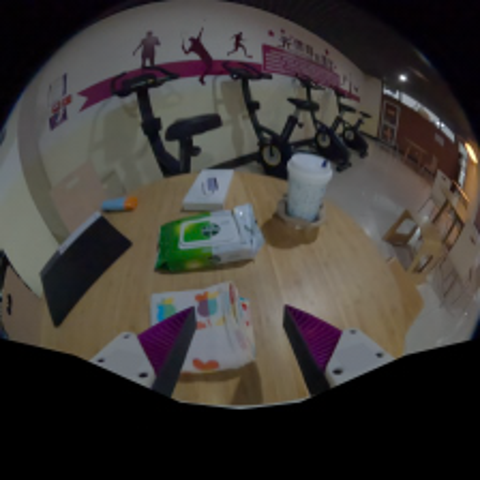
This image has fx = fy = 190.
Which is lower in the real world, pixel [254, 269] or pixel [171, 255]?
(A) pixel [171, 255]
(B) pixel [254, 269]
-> B
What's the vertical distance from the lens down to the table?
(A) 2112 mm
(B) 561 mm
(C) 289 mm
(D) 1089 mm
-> C
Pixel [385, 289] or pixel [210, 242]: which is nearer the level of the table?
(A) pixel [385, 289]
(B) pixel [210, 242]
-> A
